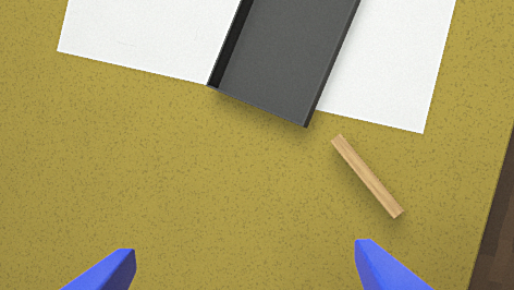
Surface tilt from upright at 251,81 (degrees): 90
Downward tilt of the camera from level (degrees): 76
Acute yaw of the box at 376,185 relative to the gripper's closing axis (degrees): 53
